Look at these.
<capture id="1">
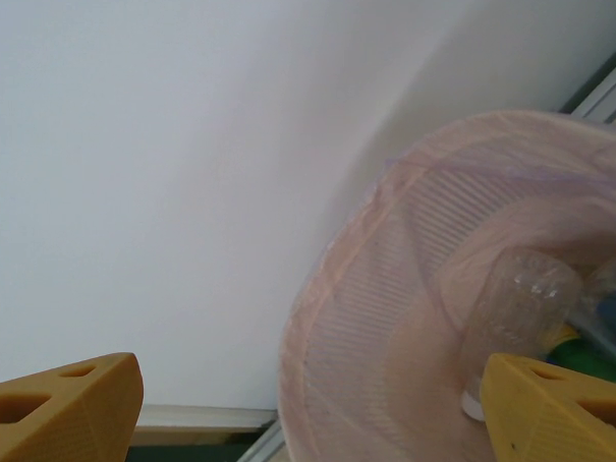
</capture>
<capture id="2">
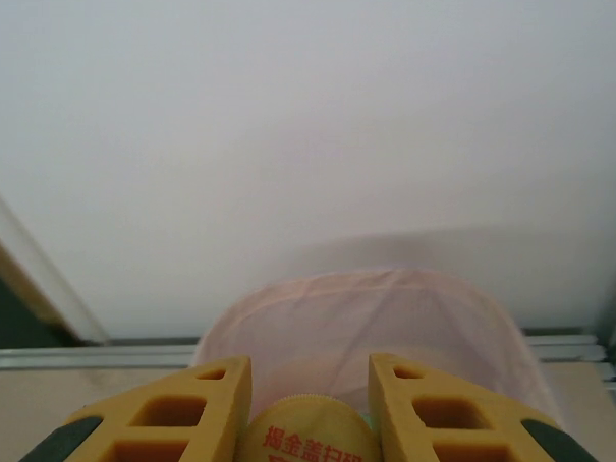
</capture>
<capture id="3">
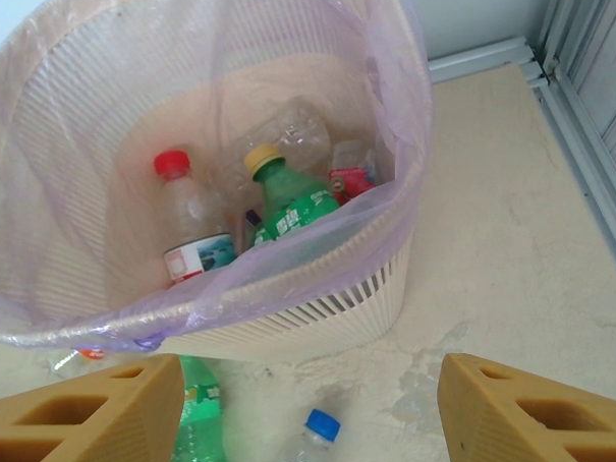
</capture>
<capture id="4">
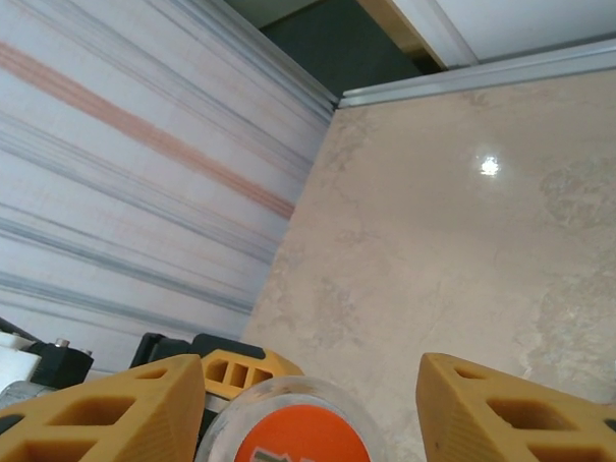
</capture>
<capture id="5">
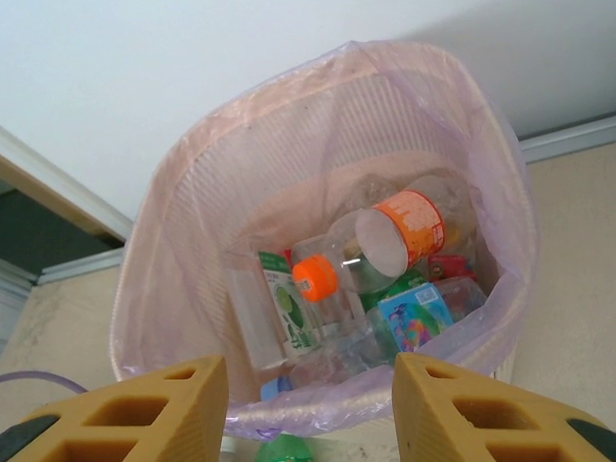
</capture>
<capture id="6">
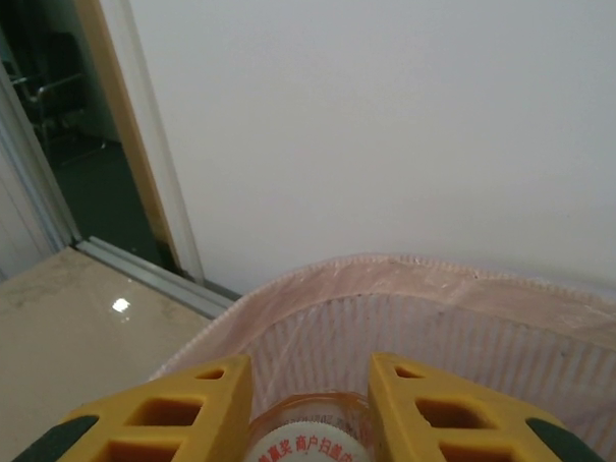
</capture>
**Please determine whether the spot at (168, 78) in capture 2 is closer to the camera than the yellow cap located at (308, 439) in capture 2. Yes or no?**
No

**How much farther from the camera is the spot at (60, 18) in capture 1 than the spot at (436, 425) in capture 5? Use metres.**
0.248

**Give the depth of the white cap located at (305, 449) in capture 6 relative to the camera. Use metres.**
0.074

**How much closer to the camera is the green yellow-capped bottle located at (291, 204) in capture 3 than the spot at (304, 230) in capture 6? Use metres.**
0.233

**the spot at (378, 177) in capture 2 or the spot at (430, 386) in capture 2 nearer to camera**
spot at (430, 386) in capture 2

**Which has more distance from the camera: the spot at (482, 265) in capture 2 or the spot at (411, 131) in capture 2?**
spot at (482, 265) in capture 2

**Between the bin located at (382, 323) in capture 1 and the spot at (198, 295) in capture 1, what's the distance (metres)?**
0.310

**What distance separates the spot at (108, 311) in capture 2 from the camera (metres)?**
0.777

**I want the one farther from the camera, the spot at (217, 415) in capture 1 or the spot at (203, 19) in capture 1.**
spot at (217, 415) in capture 1

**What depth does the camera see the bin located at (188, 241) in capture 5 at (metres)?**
0.333

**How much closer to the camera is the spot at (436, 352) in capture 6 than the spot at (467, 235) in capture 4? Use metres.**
0.305

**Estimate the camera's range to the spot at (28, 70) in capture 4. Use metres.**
0.565

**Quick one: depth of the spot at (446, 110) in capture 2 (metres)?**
0.457

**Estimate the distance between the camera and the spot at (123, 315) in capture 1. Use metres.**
0.536

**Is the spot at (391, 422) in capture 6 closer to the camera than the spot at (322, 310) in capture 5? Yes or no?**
Yes

